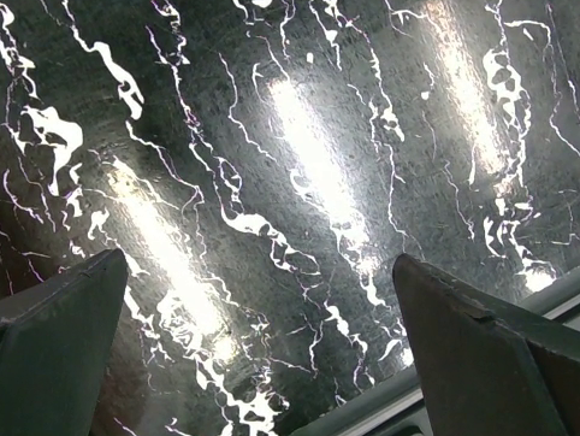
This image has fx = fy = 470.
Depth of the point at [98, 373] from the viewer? roughly 12.5 cm
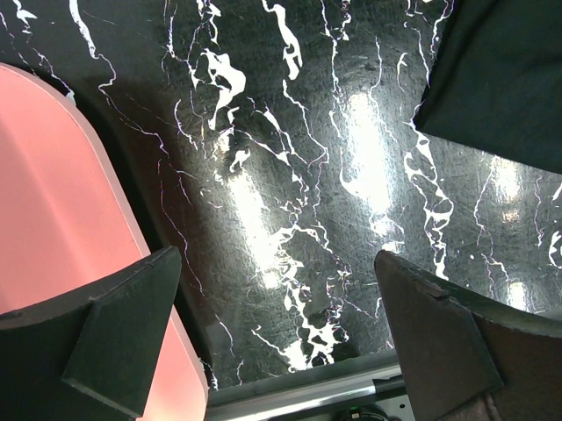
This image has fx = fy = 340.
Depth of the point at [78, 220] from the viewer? roughly 26.6 cm
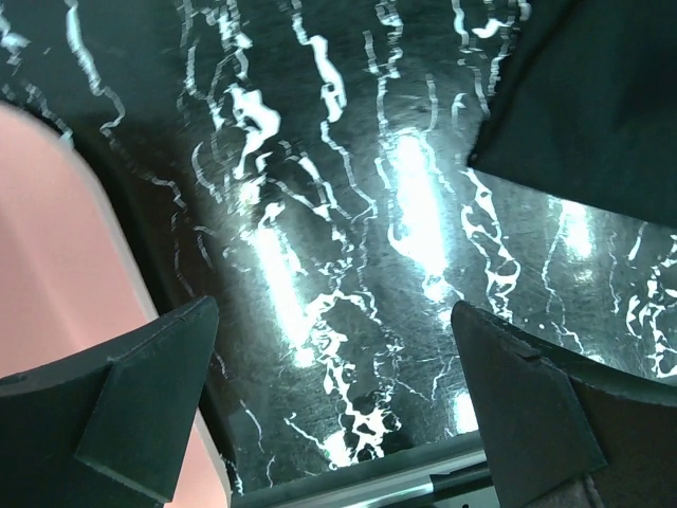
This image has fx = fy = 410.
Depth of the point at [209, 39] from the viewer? roughly 25.4 cm
